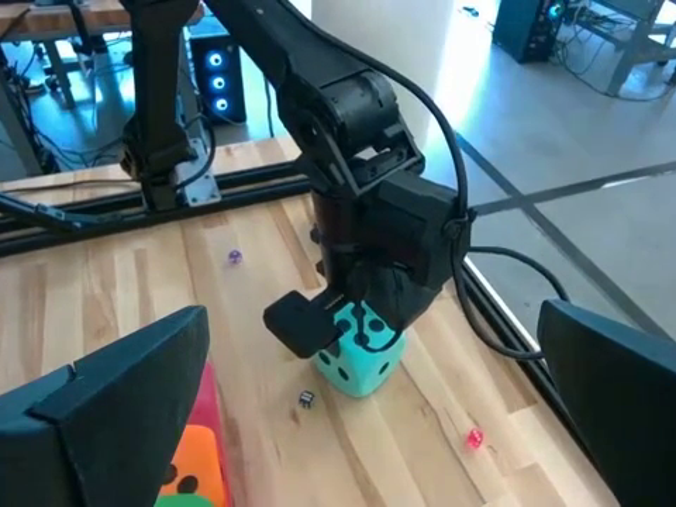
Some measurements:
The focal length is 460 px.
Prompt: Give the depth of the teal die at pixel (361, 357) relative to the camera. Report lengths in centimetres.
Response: ~45.8 cm.

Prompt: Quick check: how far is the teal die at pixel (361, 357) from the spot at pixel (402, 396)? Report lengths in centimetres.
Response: ~10.6 cm.

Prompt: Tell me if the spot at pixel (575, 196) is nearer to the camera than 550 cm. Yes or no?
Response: Yes.

